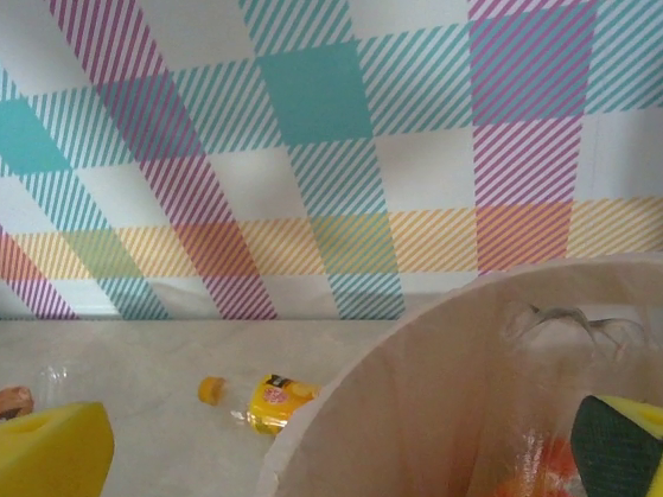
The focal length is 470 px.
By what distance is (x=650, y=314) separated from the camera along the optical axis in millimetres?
207

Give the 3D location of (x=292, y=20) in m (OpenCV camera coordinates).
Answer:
(-0.031, -0.182, 0.371)

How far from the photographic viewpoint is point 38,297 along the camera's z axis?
0.728 meters

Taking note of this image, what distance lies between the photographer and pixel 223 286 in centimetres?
61.8

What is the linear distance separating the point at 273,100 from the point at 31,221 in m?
0.399

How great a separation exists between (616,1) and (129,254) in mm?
577

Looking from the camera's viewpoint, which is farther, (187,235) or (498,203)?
(187,235)

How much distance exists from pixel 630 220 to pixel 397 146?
230 mm

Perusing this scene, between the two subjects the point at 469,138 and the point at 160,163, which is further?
the point at 160,163

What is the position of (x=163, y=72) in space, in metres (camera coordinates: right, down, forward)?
(-0.154, -0.160, 0.424)

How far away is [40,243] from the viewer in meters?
0.635

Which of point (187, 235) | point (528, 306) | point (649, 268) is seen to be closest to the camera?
point (649, 268)

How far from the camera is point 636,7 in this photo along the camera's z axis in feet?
1.046

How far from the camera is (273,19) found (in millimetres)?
373

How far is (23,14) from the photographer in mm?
412

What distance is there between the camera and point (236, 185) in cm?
49.7

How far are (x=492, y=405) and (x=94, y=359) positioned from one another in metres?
0.586
